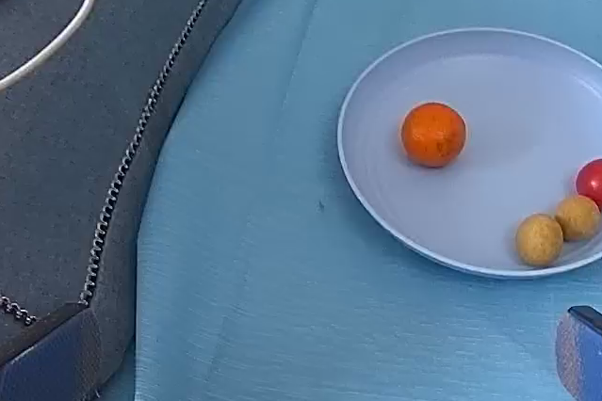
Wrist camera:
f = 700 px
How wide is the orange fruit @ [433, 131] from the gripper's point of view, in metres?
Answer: About 0.039 m, judging by the image.
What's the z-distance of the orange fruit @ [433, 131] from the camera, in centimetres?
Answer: 40.7 cm or so.
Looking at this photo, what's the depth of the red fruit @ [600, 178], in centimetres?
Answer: The red fruit @ [600, 178] sits about 38.7 cm away.
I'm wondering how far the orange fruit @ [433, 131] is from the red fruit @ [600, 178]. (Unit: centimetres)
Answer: Straight line: 10.2 cm.
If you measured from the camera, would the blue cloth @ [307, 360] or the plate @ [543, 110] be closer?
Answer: The blue cloth.
